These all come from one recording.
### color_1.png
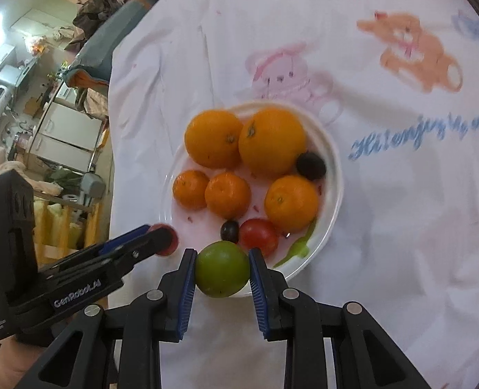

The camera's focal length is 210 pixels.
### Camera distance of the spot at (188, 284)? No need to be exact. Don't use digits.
nine centimetres

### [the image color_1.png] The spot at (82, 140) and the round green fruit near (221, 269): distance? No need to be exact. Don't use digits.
two hundred sixty-six centimetres

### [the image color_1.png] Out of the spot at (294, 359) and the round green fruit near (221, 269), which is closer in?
the spot at (294, 359)

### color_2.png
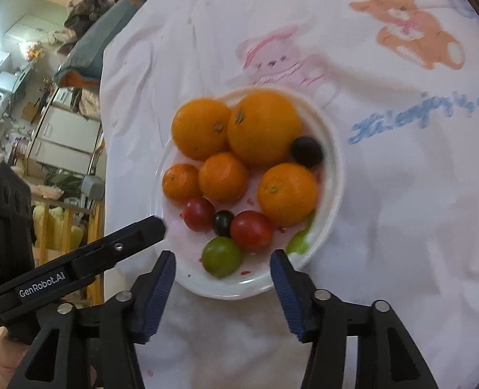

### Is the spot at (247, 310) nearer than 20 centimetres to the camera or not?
yes

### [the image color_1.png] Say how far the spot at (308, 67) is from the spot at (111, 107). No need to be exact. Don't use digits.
thirty-eight centimetres

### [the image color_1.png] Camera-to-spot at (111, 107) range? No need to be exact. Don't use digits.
thirty-six centimetres

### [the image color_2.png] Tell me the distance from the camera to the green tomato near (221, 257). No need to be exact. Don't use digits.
sixteen centimetres

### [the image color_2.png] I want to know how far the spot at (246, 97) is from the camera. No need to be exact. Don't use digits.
fifteen centimetres

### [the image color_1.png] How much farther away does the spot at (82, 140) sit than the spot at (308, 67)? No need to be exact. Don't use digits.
one hundred seventy-four centimetres

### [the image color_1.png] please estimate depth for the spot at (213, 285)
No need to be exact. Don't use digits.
ten centimetres

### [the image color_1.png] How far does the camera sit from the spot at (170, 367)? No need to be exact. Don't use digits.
eighteen centimetres

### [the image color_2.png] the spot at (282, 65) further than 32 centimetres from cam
no

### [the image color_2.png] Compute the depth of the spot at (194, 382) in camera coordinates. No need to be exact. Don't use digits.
fifteen centimetres

